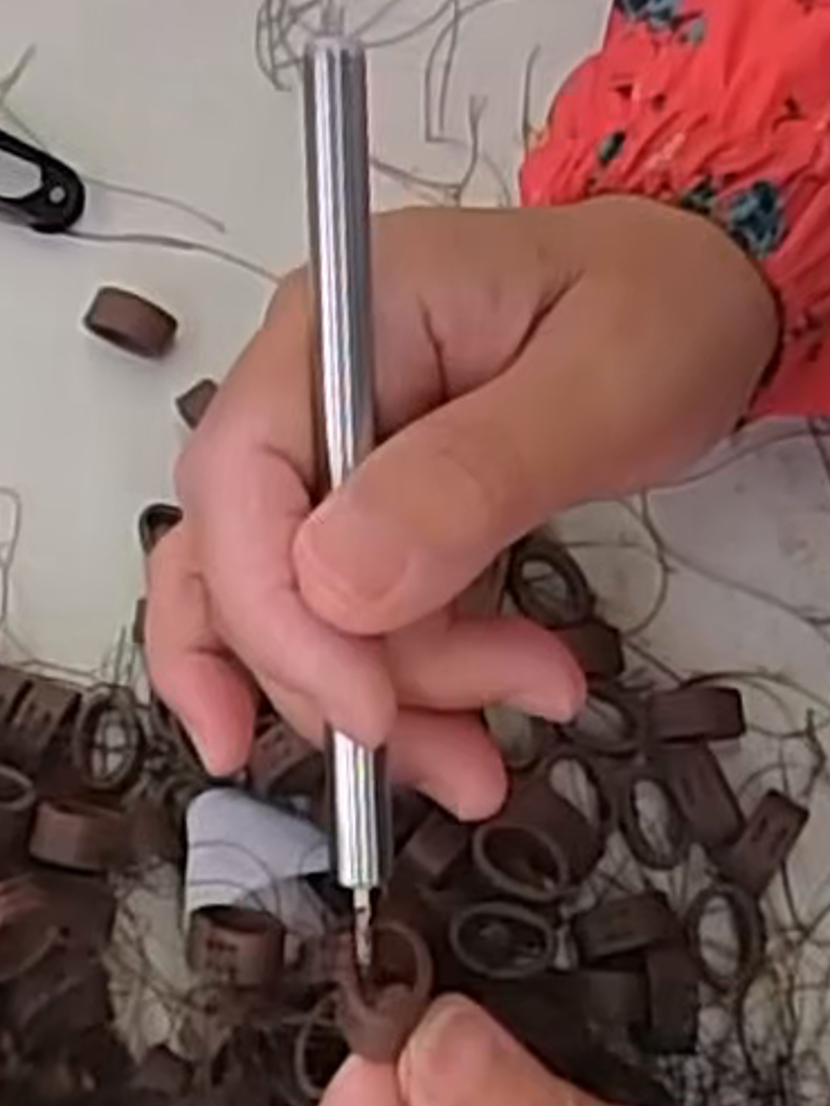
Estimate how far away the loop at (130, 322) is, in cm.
37.6
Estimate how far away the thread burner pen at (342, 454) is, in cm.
23.3
